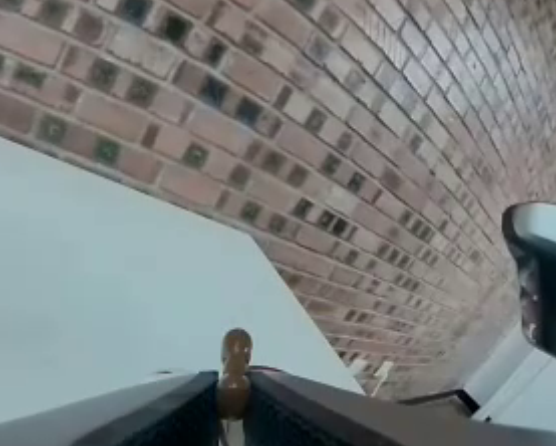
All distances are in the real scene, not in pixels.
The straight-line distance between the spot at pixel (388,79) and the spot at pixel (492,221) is 36.9 inches.
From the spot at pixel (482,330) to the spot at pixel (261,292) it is 86.8 inches.
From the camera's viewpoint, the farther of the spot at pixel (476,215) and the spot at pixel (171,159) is the spot at pixel (476,215).
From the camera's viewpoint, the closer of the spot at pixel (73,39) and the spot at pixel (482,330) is the spot at pixel (73,39).
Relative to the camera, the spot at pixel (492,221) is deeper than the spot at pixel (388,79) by 22.0 inches.
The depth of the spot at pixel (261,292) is 18.5 inches.
